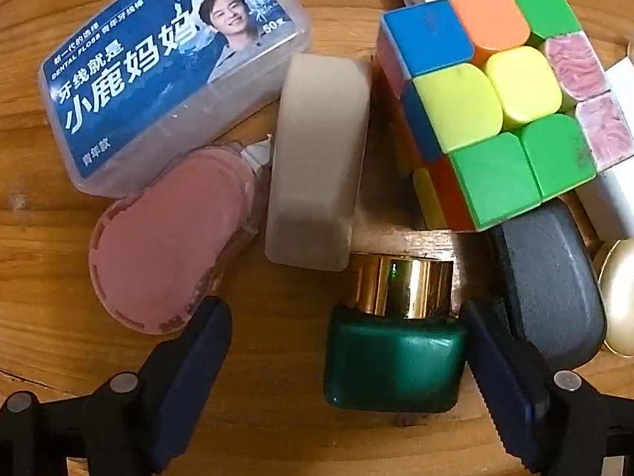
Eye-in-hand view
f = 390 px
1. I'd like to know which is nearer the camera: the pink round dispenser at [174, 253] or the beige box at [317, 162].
The beige box
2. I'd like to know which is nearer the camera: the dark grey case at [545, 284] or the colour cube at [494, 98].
The colour cube
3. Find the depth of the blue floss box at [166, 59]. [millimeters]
102 mm
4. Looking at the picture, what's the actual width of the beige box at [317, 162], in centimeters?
2.2 cm
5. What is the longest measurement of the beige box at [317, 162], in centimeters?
5.8 cm
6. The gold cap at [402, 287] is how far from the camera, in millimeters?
101 mm
